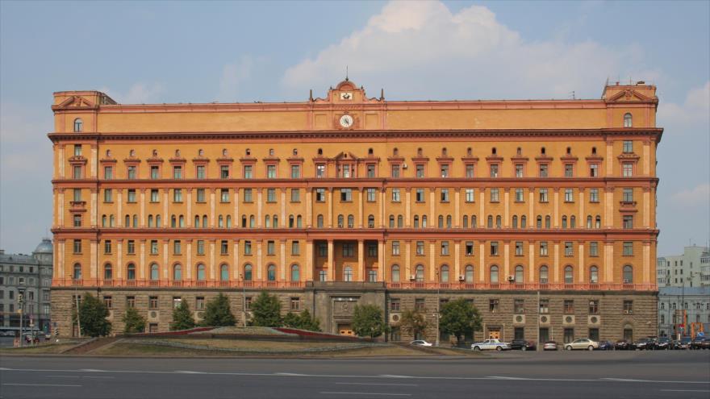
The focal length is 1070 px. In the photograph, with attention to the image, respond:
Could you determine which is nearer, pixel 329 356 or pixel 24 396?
pixel 24 396

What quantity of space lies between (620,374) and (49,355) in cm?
3616

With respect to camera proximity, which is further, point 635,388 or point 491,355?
point 491,355

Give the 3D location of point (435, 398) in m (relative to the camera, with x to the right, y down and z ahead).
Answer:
(2.65, 6.57, 35.41)

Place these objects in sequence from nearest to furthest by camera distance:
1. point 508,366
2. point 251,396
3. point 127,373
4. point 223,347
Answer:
point 251,396 < point 127,373 < point 508,366 < point 223,347

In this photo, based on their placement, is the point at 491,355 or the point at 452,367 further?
the point at 491,355

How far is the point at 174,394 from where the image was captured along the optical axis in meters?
36.3

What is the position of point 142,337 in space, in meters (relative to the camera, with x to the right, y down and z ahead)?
(-14.88, 9.66, 75.12)

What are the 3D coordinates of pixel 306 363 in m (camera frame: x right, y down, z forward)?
(-2.60, 8.77, 57.19)

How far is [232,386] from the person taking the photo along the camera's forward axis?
1553 inches

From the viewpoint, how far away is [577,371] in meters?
52.9

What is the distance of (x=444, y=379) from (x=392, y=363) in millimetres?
15861

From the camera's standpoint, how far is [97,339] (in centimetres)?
7206

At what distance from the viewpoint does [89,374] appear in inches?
1821

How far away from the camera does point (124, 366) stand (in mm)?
52969

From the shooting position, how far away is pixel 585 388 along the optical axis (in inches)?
1574

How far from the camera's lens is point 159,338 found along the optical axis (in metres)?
74.4

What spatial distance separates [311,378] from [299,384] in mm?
3591

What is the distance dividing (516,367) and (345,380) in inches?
659

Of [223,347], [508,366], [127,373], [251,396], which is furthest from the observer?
[223,347]

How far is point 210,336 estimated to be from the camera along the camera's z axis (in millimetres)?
74688

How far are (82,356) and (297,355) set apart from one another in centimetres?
1324

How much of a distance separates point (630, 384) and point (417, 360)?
23.9 metres
